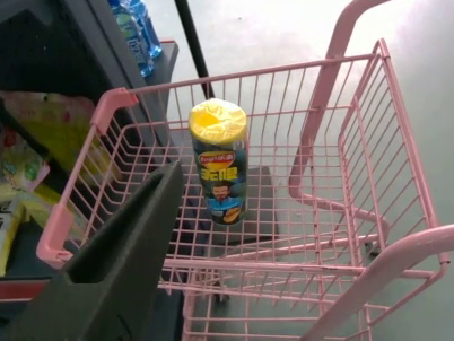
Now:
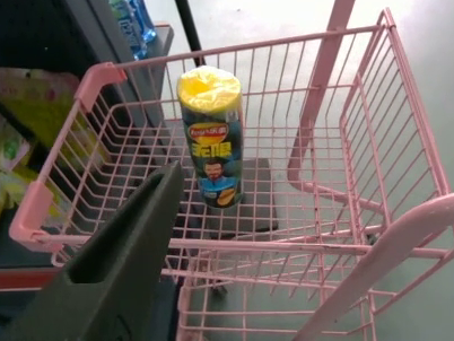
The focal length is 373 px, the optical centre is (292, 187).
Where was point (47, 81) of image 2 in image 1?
[63, 104]
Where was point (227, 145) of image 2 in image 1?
[234, 169]
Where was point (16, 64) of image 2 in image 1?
[34, 88]
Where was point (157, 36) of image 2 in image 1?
[163, 52]
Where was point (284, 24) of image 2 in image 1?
[284, 32]
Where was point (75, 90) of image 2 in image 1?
[90, 115]
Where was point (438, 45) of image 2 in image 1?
[436, 54]
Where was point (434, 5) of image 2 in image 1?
[432, 13]
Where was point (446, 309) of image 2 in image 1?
[441, 315]
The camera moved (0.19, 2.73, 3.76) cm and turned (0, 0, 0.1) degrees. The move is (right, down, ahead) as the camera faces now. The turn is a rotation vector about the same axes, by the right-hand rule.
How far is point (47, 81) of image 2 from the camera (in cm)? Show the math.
Match in image 1: (63, 104)
Lens distortion: small
With the camera's turn undone = (63, 104) rotated by (0, 0, -0.1) degrees = (63, 104)
Parallax in y = 104 - 81 = 23 px
Pixels from centre = 104 - 187 = -83 px
Depth = (focal length * move down - pixels from centre * move ahead) / parallax = (373 * 2.73 - (-83) * 3.76) / 23 = (1018.29 - (-312.08)) / 23 = 1330.37 / 23 = 57.8 cm
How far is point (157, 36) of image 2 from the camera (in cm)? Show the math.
Match in image 1: (163, 52)
Lens distortion: small
With the camera's turn undone = (163, 52) rotated by (0, 0, -0.1) degrees = (163, 52)
Parallax in y = 52 - 36 = 16 px
Pixels from centre = 52 - 187 = -135 px
Depth = (focal length * move down - pixels from centre * move ahead) / parallax = (373 * 2.73 - (-135) * 3.76) / 16 = (1018.29 - (-507.6)) / 16 = 1525.89 / 16 = 95.4 cm
